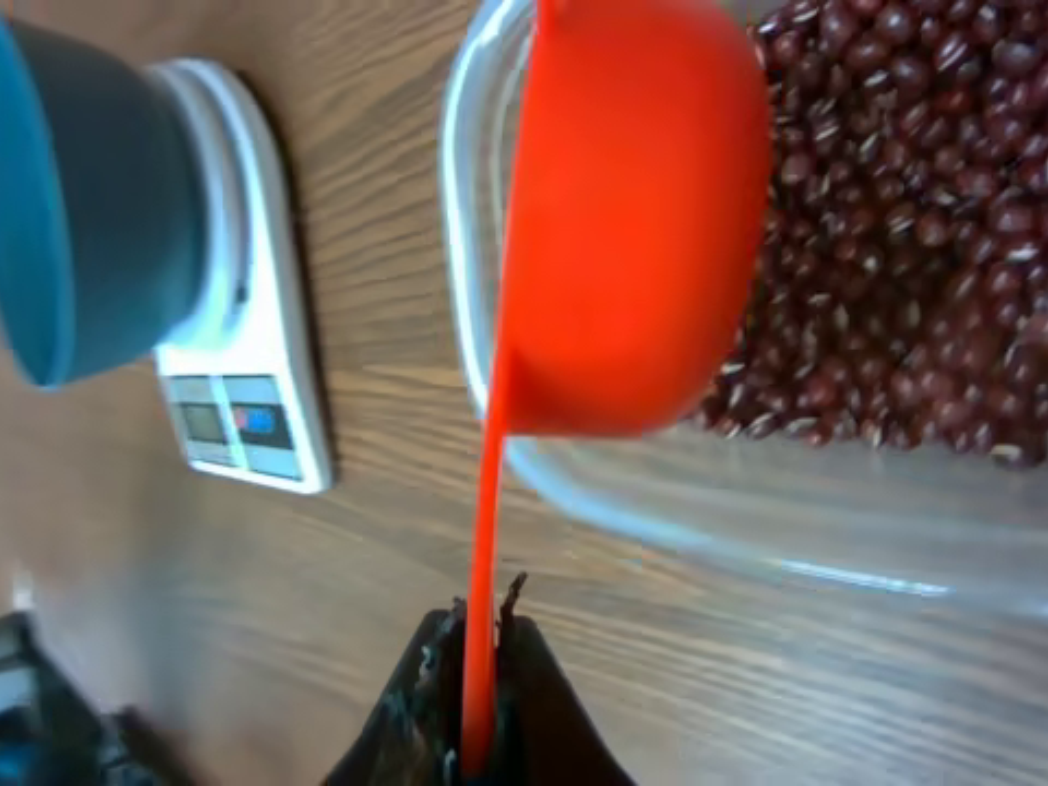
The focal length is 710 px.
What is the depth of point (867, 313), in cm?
14.4
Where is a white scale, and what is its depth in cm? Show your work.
Pixel: (236, 372)
Edges: (185, 59), (255, 483)
Apparent size = sqrt((255 - 185)**2 + (483 - 59)**2) = 430 px
Physical size ~ 21.4 cm
Distance from the camera = focal length * physical size / apparent size = 710 * 21.4 / 430 = 35.3 cm
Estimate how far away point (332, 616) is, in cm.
38.0
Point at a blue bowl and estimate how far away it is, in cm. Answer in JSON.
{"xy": [81, 184], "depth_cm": 26.6}
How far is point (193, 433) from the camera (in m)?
0.427
